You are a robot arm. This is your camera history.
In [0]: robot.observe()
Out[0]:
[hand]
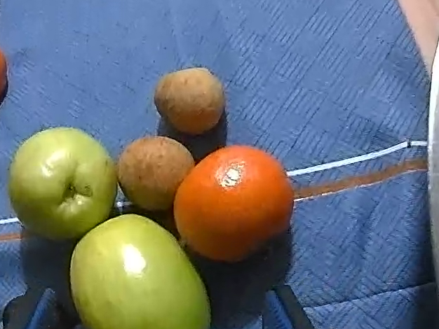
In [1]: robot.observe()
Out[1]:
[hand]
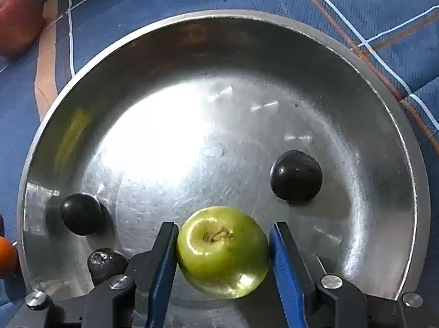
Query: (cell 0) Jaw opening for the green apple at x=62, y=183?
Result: Around 3.7 cm, I'd say.
